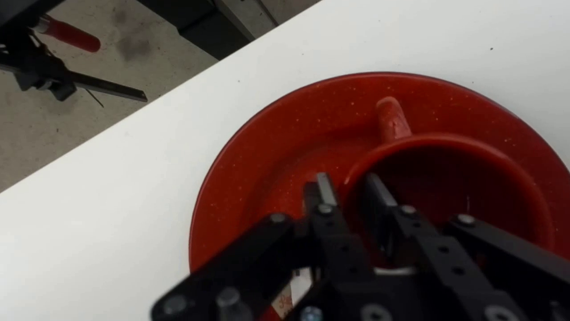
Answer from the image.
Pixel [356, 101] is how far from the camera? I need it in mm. 210 millimeters.
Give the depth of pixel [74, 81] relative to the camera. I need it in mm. 342 millimeters.
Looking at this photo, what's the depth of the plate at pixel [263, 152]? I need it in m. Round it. 0.23 meters.
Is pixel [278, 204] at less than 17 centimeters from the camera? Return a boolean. False
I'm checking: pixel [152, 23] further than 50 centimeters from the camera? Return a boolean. True
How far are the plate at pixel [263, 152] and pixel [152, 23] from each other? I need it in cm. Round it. 126 centimeters.
